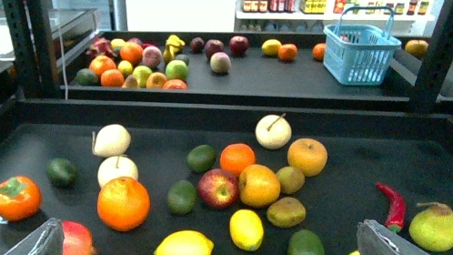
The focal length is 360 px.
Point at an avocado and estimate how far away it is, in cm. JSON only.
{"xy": [306, 249], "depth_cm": 61.4}
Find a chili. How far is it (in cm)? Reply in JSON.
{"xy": [397, 208], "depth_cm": 75.5}
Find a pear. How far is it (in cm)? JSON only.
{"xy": [435, 226], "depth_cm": 65.1}
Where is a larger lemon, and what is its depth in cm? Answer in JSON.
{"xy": [185, 251], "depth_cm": 59.8}
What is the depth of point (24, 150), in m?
0.992
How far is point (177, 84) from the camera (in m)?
1.363
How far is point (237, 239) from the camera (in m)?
0.660
